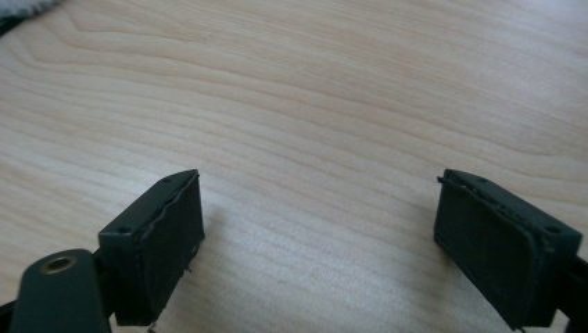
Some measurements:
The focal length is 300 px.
**Question:** What is the distance between the camera and the tabletop at [333, 104] (inches)? A rough figure will do. Just the number.
**Answer:** 5

**Question:** What depth would a depth sensor at the camera report for the spot at pixel [161, 272] (inches)? A rough figure will do. Just the number.
**Answer:** 3

**Question:** The spot at pixel [483, 244] nearer to the lens than the spot at pixel [362, 210]? Write 1 for yes and 0 for no.
**Answer:** 1

**Question:** Between the spot at pixel [133, 14] and the spot at pixel [332, 249], what's closest to the camera?
**Answer:** spot at pixel [332, 249]

